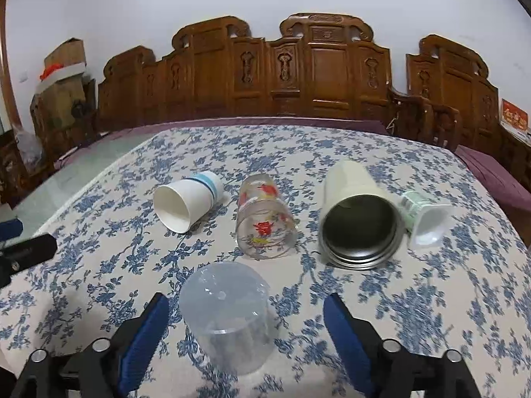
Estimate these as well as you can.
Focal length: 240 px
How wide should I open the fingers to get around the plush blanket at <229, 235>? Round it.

I don't see the plush blanket anywhere in the frame.

More than 10 cm wide: is that true of the paper cup at <187, 204>?

No.

